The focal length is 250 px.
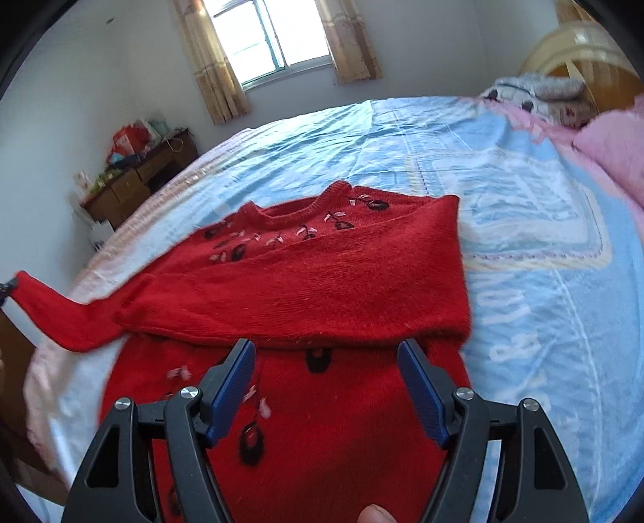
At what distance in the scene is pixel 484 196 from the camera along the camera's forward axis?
0.251m

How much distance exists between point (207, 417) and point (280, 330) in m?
0.116

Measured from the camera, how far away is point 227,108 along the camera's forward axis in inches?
67.92

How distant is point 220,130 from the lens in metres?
1.960

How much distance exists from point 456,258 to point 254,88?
221.7 centimetres

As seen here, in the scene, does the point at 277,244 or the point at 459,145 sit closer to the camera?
the point at 277,244

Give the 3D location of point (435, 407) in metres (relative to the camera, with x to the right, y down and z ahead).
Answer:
(0.037, 0.047, 0.064)

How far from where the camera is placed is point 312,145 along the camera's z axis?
56.6 cm

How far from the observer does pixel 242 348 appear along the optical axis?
3.87 inches

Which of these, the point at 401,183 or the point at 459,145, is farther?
the point at 459,145

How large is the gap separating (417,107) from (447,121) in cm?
25.8

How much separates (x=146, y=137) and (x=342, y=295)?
2623 mm

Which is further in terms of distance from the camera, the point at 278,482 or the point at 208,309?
the point at 208,309

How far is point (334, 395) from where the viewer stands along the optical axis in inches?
5.31

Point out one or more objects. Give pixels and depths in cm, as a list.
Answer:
- red knit sweater (323, 281): 20.3 cm

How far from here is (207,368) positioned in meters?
0.171

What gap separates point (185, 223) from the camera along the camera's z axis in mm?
432

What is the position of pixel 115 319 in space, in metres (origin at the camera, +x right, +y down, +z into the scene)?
(-0.254, 0.067, 0.219)
